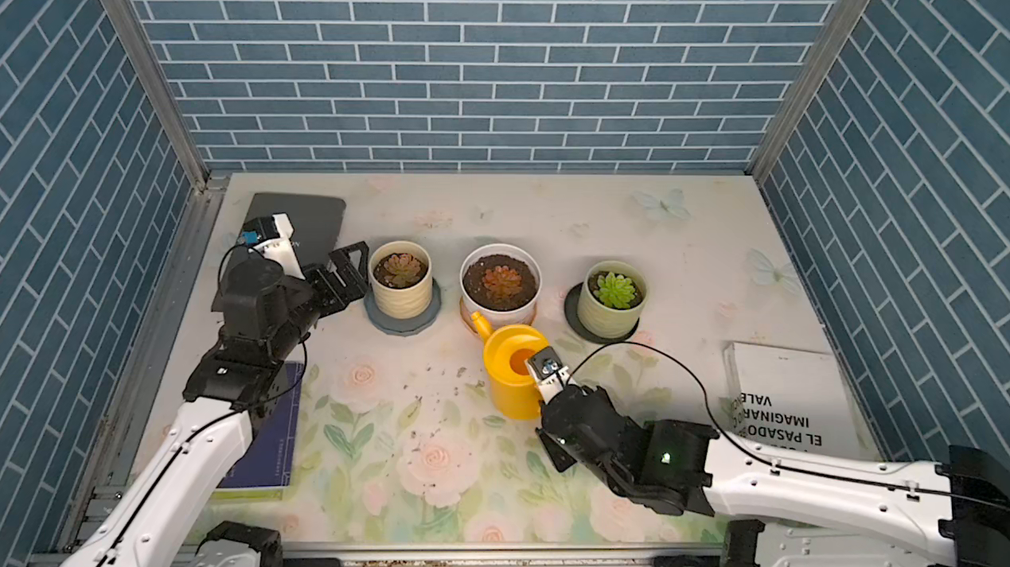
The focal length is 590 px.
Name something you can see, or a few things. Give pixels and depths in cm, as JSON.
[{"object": "bright green succulent", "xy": [616, 290], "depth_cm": 94.7}, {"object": "pink-green succulent", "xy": [396, 269], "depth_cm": 97.1}, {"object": "red succulent", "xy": [503, 281], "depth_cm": 93.5}, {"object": "green plant pot", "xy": [612, 295], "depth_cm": 94.0}]
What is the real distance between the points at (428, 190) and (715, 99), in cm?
59.3
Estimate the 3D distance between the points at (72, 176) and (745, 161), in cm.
125.9
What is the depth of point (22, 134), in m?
0.762
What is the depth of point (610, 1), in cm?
97.9
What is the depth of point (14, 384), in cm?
74.9
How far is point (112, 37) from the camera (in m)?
0.974
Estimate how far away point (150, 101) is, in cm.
108.9
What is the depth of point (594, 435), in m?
0.590
